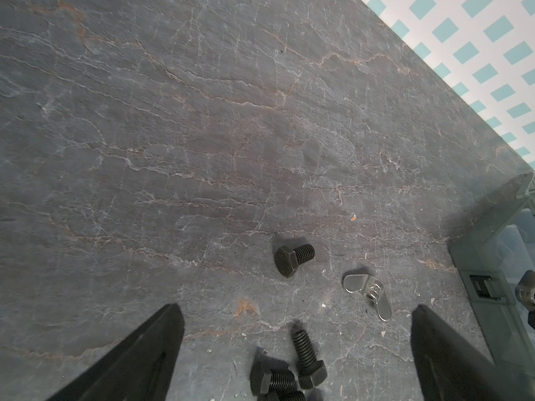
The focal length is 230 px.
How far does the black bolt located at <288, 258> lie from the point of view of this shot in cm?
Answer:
18.9 cm
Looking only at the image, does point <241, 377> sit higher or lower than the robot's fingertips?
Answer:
lower
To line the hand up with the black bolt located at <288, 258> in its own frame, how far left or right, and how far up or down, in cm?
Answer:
0.3 cm left; 4.5 cm down
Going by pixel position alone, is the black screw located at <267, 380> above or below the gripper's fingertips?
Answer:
below
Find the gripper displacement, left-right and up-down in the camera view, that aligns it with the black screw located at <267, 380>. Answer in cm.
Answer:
1.7 cm left; 9.8 cm down
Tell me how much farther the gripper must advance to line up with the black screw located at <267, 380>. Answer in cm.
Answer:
2.7 cm
